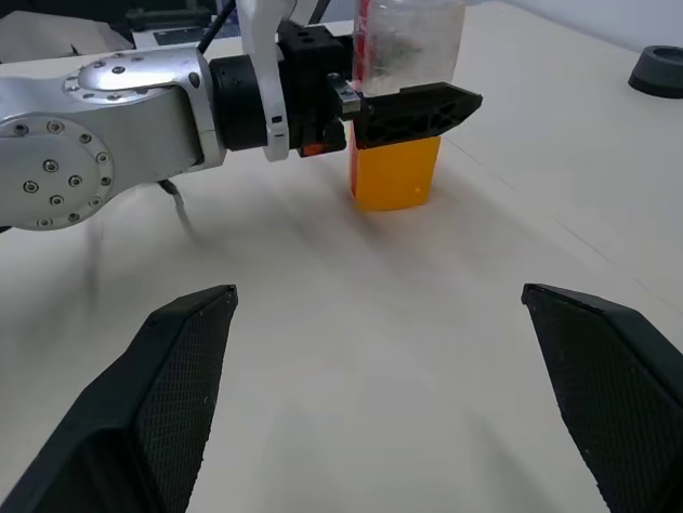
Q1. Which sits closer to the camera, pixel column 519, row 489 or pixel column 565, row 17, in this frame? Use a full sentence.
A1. Between pixel column 519, row 489 and pixel column 565, row 17, the one that comes first in depth is pixel column 519, row 489.

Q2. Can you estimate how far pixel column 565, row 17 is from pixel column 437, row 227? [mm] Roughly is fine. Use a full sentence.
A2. A straight line from pixel column 437, row 227 to pixel column 565, row 17 would be 536mm long.

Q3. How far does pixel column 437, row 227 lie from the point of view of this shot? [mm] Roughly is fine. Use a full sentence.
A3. The depth of pixel column 437, row 227 is 300mm.

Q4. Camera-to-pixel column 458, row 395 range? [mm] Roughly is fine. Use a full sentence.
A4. In camera coordinates, pixel column 458, row 395 has a depth of 207mm.

